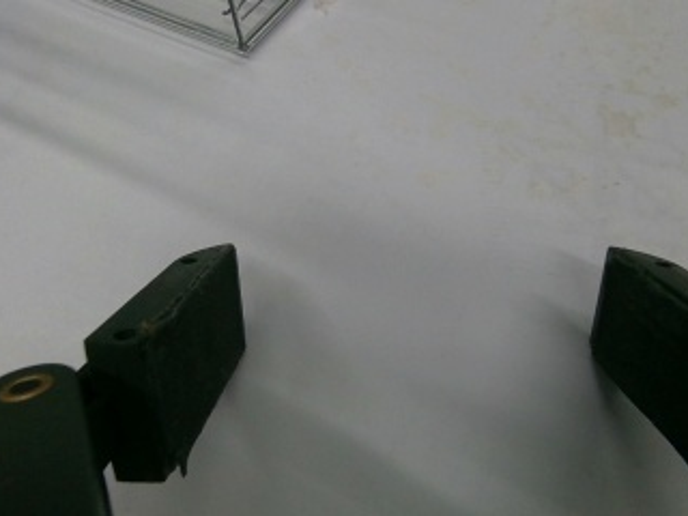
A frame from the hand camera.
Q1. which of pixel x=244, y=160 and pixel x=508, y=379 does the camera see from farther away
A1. Pixel x=244, y=160.

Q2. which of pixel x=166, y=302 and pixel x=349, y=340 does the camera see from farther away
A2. Pixel x=349, y=340.

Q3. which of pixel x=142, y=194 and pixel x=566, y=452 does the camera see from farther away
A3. Pixel x=142, y=194.

